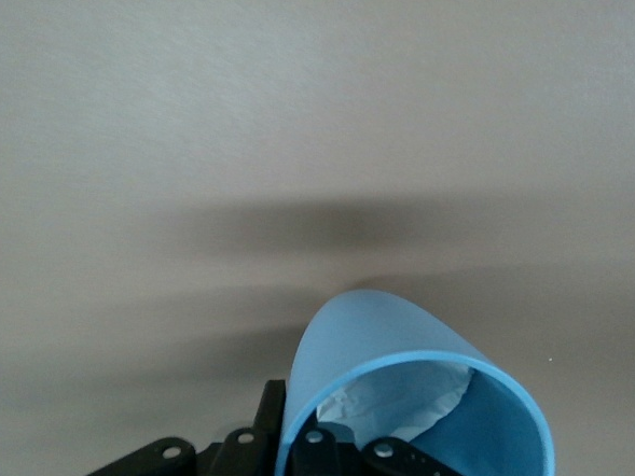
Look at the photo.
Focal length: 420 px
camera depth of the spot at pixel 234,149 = 8.9 inches
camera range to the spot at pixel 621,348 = 10.9 inches
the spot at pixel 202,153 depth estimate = 8.8 inches
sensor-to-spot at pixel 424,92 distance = 9.0 inches
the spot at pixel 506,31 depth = 8.9 inches
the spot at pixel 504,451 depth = 5.6 inches
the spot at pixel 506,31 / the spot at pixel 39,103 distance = 9.7 inches
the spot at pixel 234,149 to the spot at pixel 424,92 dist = 4.2 inches
